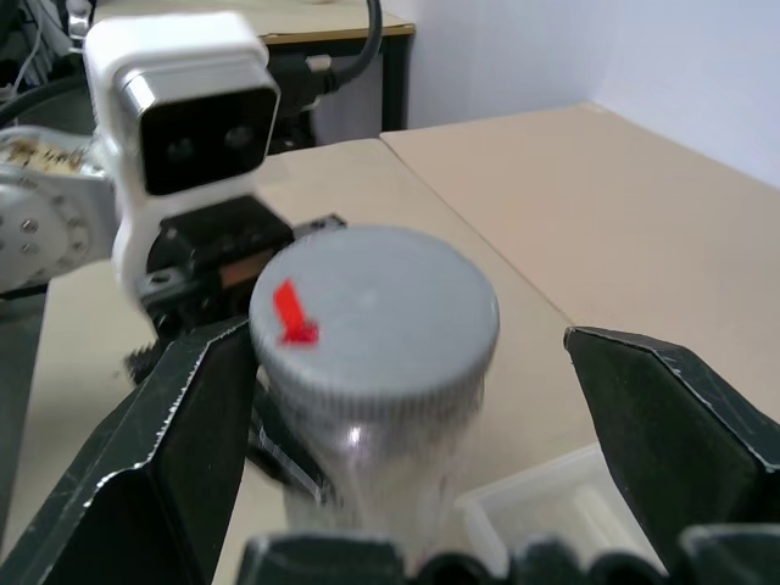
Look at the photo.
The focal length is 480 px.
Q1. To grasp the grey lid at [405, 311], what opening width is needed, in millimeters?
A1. Just about 47 millimeters.

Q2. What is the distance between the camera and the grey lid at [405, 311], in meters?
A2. Looks like 0.090 meters.

